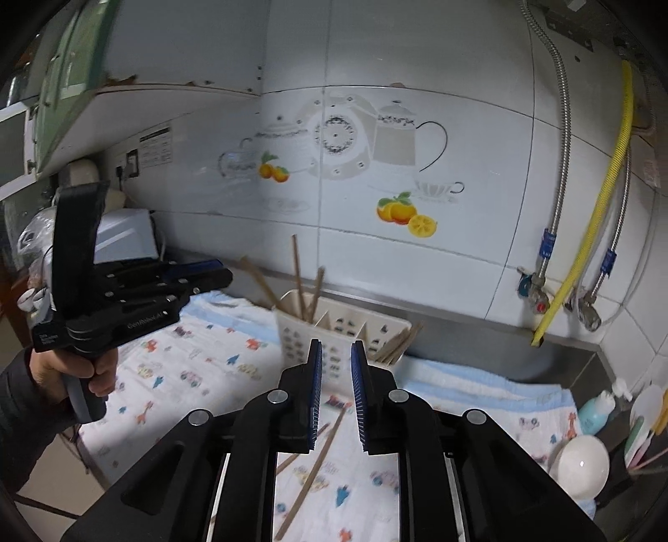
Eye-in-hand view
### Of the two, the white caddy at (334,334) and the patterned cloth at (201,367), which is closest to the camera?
The white caddy.

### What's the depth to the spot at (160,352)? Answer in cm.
43.9 centimetres.

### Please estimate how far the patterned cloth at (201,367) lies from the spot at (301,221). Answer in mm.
334 millimetres.

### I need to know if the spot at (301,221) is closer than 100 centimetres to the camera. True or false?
True.

